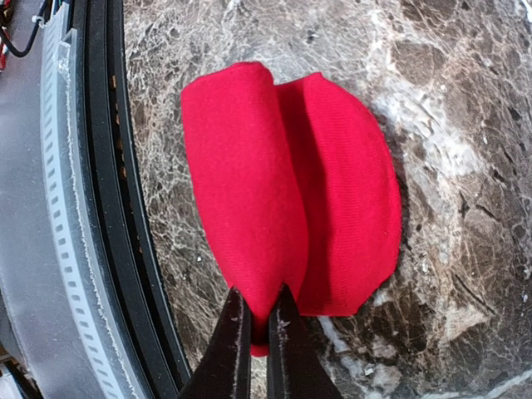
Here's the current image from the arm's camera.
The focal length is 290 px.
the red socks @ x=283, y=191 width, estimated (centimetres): 5.8
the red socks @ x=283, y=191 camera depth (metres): 0.074
